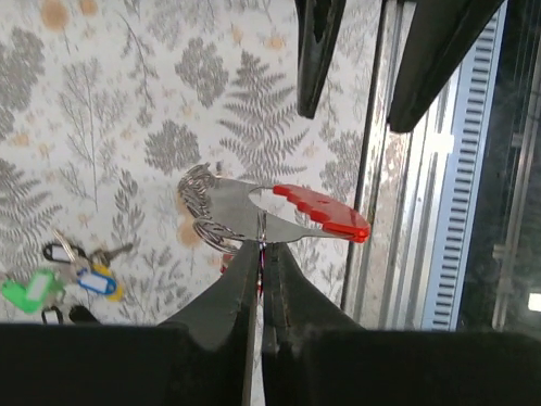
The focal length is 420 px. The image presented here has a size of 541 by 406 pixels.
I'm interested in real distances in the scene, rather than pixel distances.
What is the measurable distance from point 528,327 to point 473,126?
24.0 cm

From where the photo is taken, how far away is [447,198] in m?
0.469

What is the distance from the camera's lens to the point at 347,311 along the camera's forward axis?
1.585 ft

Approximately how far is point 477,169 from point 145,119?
0.372m

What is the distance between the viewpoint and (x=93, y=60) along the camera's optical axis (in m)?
0.457

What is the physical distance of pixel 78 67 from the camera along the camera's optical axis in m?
0.458

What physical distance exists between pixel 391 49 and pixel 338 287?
26.9 centimetres

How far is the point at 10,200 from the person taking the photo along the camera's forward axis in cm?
47.3

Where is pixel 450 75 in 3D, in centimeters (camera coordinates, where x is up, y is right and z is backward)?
(3.2, 4.6, -10.6)

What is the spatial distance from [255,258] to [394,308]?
40.6cm

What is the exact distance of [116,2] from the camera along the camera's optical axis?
451mm

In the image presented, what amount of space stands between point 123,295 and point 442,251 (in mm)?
365

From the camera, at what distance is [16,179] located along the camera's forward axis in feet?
1.544

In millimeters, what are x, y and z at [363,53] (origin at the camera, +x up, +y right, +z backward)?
(162, 101, -455)

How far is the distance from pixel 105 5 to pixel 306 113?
1.392ft

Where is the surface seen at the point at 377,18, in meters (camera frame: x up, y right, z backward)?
(0.199, 0.116, -0.451)

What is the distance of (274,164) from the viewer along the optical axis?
1.532 feet

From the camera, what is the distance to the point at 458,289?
47.9cm
